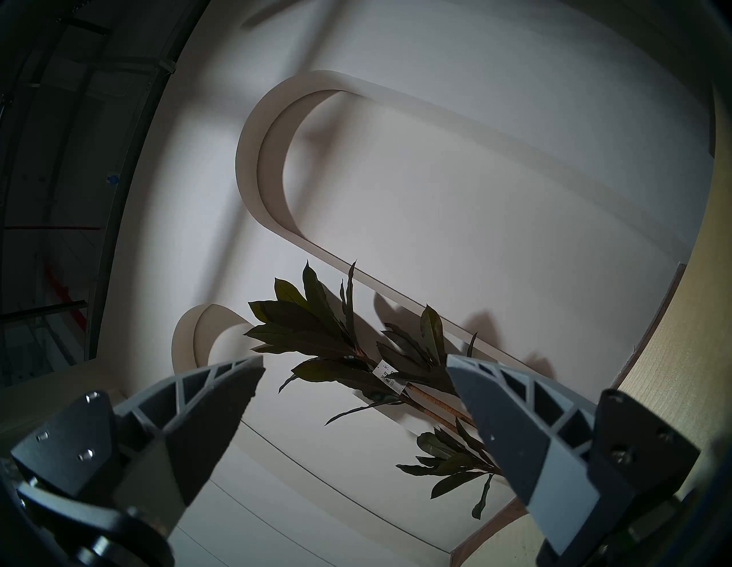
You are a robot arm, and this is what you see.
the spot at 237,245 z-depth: 1.4 m
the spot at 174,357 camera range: 1.7 m
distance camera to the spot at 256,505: 1.6 m
